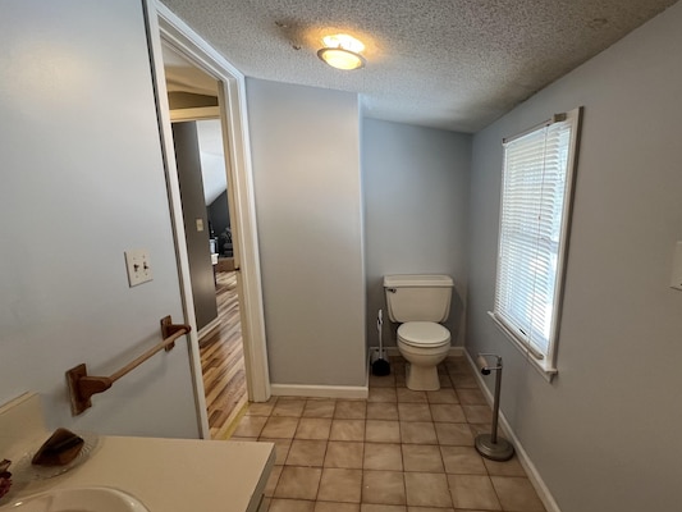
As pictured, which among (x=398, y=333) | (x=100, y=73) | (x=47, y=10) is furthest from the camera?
(x=398, y=333)

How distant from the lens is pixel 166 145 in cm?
132

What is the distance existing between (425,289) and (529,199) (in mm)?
1103

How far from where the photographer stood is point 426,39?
4.19 ft

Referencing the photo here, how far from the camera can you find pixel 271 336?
7.97 feet

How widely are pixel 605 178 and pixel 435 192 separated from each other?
5.54 ft

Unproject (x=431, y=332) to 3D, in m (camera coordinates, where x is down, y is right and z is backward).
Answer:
(0.55, 0.65, -2.49)

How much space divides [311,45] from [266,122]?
75cm

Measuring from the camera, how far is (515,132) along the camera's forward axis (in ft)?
6.50

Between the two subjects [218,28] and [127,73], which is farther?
[218,28]

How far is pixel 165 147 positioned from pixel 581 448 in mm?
1915

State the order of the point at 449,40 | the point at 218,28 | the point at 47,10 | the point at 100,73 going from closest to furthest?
1. the point at 47,10
2. the point at 100,73
3. the point at 449,40
4. the point at 218,28

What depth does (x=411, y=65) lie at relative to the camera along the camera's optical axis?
1554 millimetres

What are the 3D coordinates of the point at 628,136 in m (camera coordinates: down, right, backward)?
(-0.36, 0.87, -1.09)

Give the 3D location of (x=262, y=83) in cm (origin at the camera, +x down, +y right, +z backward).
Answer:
(-102, -47, -216)

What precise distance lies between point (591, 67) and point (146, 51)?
1.55 m

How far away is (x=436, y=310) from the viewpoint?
2714 millimetres

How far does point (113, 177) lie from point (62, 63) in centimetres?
29

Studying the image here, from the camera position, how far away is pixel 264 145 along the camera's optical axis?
2203 mm

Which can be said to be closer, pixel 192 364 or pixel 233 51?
pixel 192 364

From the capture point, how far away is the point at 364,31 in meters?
1.29

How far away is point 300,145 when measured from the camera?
2193 millimetres
